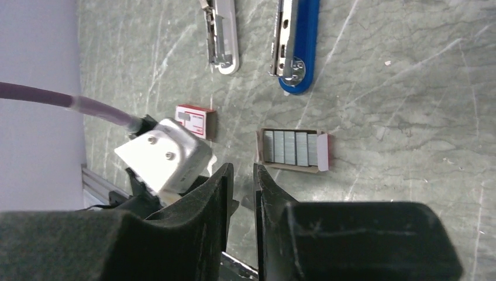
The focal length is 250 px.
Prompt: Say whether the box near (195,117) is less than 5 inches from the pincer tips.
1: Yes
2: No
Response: 2

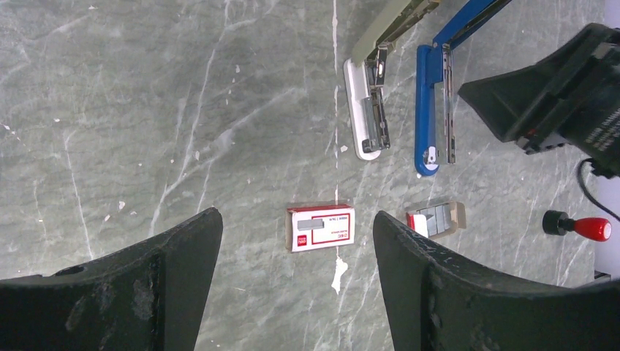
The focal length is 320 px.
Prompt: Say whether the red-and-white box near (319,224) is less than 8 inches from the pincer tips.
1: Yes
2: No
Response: 1

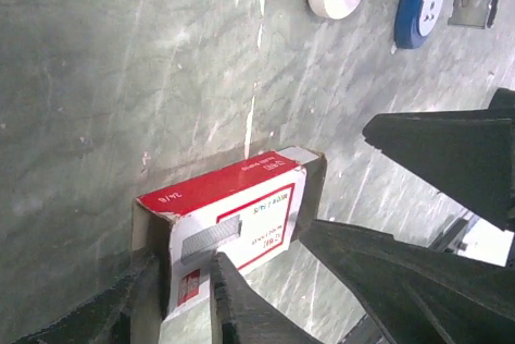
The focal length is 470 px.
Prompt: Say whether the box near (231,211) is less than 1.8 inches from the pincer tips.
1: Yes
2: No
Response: 1

